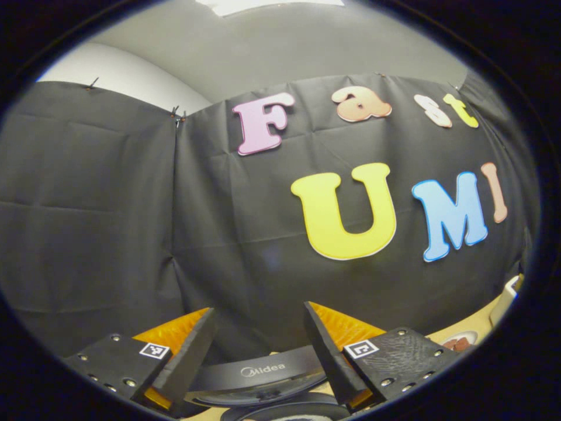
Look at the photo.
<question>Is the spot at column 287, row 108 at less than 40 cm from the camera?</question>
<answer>no</answer>
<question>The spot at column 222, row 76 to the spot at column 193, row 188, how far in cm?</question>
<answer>About 238.1 cm.</answer>
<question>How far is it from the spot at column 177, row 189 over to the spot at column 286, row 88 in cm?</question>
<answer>They're about 83.3 cm apart.</answer>
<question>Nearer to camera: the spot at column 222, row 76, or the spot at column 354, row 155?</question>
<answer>Looks like the spot at column 354, row 155.</answer>
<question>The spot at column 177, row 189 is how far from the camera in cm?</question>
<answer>Close to 74.2 cm.</answer>
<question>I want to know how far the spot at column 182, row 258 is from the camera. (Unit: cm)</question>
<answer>Maybe 62.9 cm.</answer>
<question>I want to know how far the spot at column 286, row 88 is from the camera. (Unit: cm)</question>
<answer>82.4 cm from the camera.</answer>
